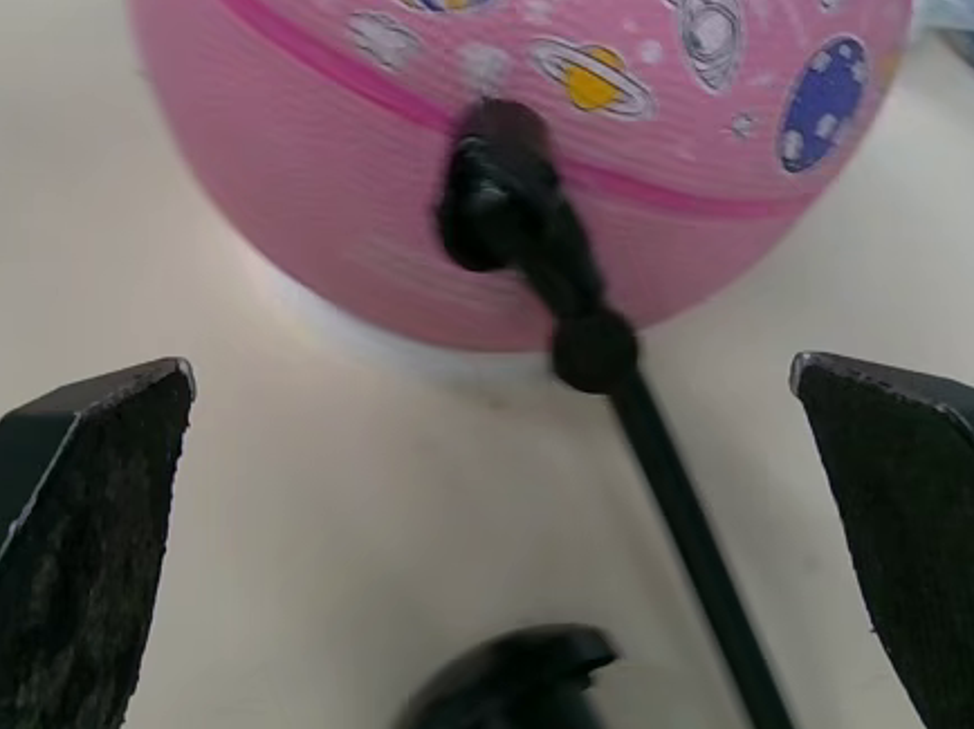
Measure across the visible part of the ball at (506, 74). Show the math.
True size ≈ 14.6 cm
Endpoints: (149, 74), (892, 74)
Size in pixels = 892 - 149 = 743 px
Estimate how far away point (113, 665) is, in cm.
7.7
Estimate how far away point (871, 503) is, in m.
0.087
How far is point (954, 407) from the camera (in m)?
0.075
